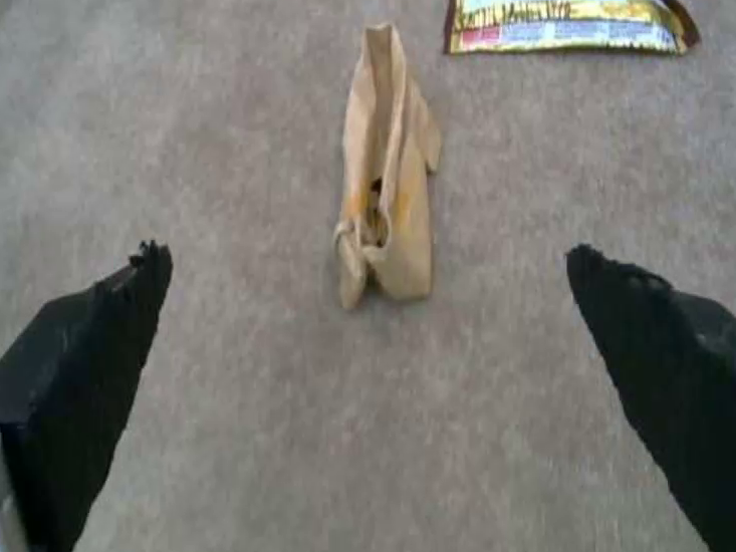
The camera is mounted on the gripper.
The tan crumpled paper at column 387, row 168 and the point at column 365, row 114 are 4.2 centimeters apart.
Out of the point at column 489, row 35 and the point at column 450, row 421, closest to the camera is the point at column 450, row 421.
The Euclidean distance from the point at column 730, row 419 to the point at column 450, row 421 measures 24.4 centimeters.
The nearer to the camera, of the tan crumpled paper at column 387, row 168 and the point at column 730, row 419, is the point at column 730, row 419.
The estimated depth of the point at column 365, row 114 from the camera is 37.7 centimeters.
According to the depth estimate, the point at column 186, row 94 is 48.6 centimeters from the camera.
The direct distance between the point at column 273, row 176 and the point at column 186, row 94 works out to 13.8 centimeters.
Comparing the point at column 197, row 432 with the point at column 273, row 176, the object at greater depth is the point at column 273, row 176.
